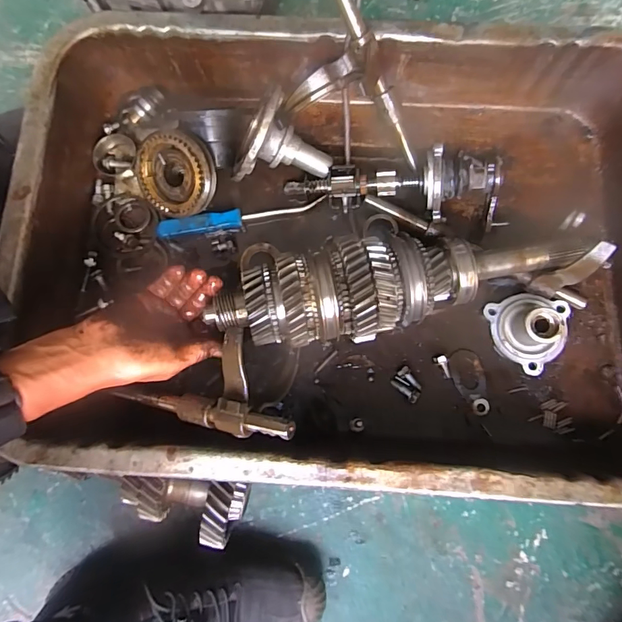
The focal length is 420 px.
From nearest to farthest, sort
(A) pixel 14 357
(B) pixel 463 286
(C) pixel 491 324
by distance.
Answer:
(A) pixel 14 357, (B) pixel 463 286, (C) pixel 491 324

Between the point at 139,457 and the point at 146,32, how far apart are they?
1.346 feet

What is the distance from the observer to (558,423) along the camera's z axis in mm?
430

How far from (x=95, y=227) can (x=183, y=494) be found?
30.5 cm

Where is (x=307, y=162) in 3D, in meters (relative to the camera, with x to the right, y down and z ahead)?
(-0.004, -0.169, 0.456)

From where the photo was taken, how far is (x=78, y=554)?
0.450m

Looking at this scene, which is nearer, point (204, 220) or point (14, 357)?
point (14, 357)

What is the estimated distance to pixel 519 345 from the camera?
44.2 cm

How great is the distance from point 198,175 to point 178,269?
0.109m

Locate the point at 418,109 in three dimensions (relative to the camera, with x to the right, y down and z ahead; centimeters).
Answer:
(13.1, -24.7, 48.9)

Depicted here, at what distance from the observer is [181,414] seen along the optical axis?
14.96 inches

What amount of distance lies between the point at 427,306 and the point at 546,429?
177mm

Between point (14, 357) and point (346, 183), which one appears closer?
point (14, 357)

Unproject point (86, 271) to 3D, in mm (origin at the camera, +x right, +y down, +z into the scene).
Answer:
(-253, -48, 476)

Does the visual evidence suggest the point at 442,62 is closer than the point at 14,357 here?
No

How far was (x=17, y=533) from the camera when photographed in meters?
0.456

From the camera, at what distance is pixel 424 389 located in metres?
0.443

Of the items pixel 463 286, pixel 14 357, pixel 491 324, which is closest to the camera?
pixel 14 357

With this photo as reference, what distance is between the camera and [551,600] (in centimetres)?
42.7

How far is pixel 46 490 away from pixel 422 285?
443mm

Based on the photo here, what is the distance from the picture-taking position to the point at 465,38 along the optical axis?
15.54 inches

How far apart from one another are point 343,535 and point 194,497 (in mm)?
158

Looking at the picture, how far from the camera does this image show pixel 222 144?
17.88 inches
